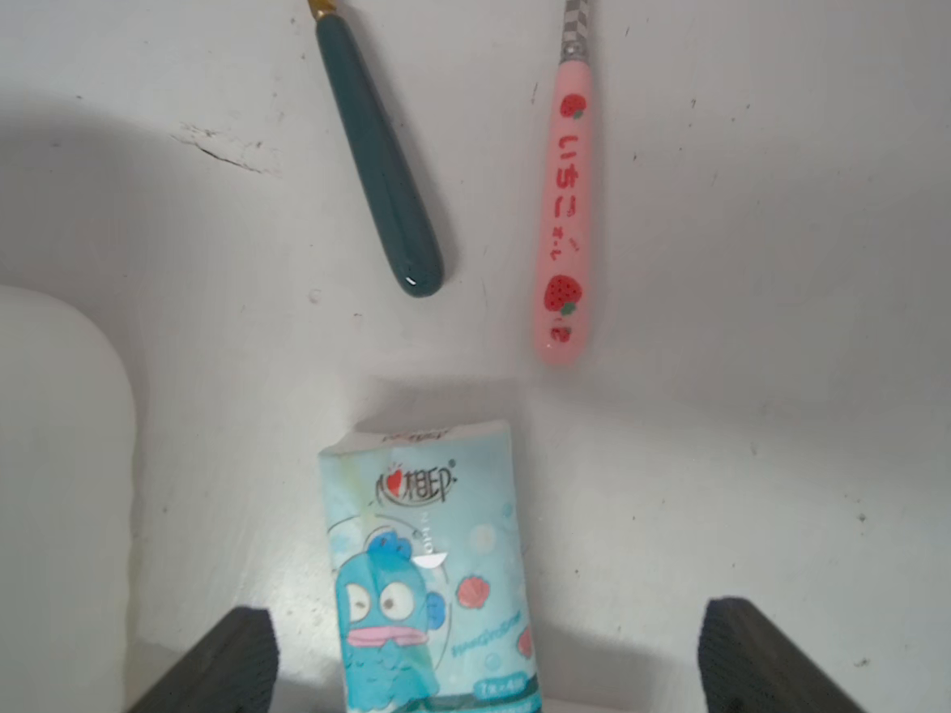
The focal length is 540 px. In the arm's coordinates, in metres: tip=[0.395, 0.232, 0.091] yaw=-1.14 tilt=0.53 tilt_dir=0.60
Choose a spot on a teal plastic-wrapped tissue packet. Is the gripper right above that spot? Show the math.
Teal plastic-wrapped tissue packet: pixel (426, 586)
Spot straight below the gripper: (473, 520)
Gap right in the image ≈ -0.013 m
Gap up in the image ≈ -0.016 m
Image right, in the arm's axes = (cos(yaw), sin(yaw)) = (cos(-1.14), sin(-1.14)) = (0.418, -0.909)
Image up, in the arm's axes = (-sin(yaw), cos(yaw)) = (0.909, 0.418)
Move = gap right × image right + gap up × image up = -0.013 × (0.418, -0.909) + (-0.016) × (0.909, 0.418) = (-0.020, 0.005) m
Goal = tip + move = (0.395, 0.232) + (-0.020, 0.005) = (0.375, 0.237) m
Distance to move = √((-0.020)² + 0.005²) = 0.021 m
Lined up (within 0.02 m)? 0.021 ≥ 0.02, so no
